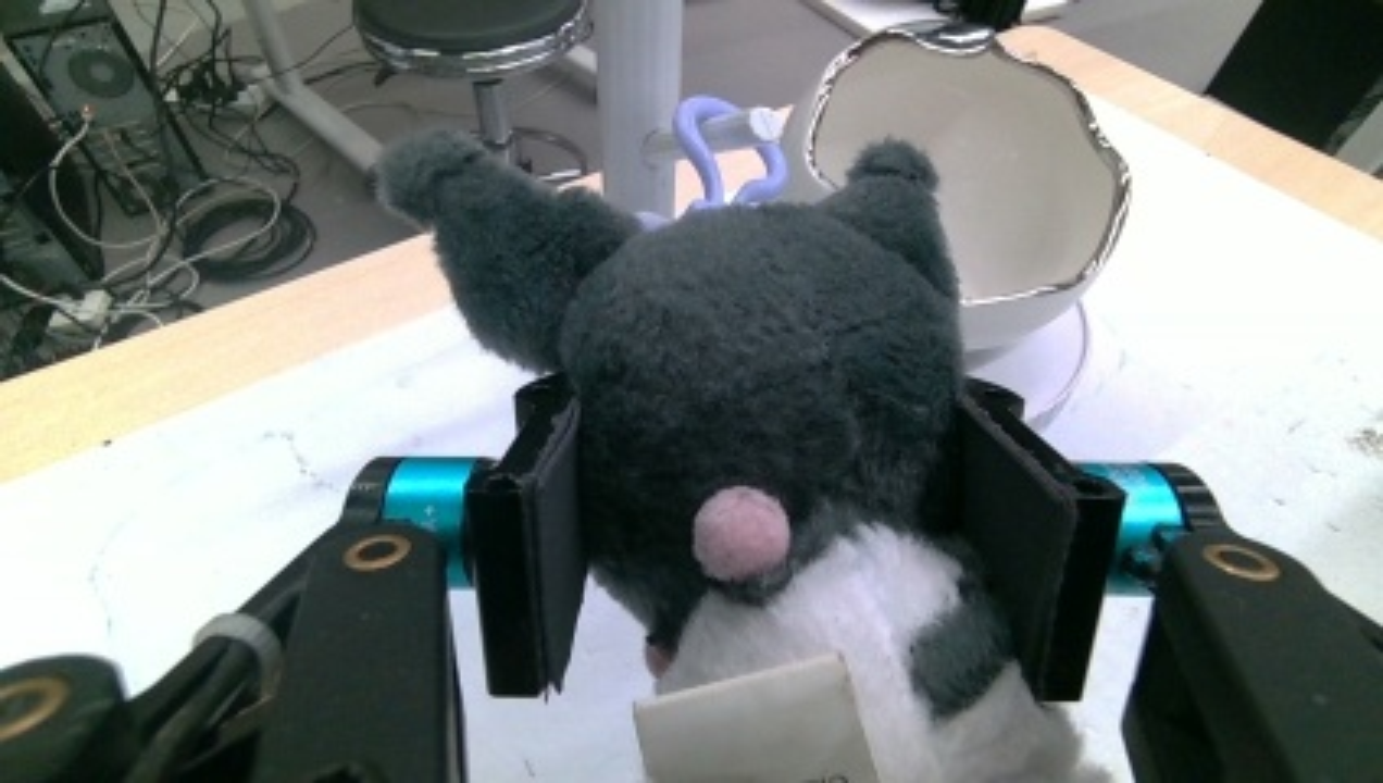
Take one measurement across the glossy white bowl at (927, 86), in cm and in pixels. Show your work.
Real span ≈ 12.5 cm
Edges: (833, 62), (1093, 280)
Span in the image = sqrt((1093 - 833)^2 + (280 - 62)^2) = 339 px
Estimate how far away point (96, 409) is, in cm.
29.9
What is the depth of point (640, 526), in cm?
8.5
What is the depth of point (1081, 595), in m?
0.07
